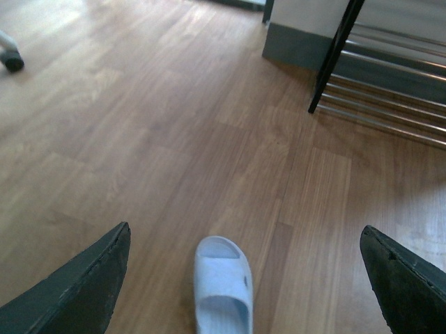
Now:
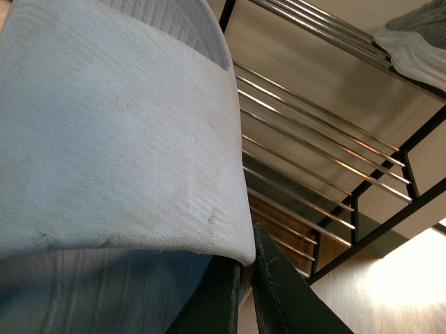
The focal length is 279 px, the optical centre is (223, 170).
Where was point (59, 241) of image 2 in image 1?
moved
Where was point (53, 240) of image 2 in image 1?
moved
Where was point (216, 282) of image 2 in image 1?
on the gripper
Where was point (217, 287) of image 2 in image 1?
on the gripper
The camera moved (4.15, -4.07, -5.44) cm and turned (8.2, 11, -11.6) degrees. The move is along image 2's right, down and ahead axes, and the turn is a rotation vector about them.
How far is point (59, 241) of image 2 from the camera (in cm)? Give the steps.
In image 1: it moved, so can't triangulate
Depth by eye ≈ 5.1 cm
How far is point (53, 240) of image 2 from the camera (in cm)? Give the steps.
In image 1: it moved, so can't triangulate
Depth by eye ≈ 5.1 cm
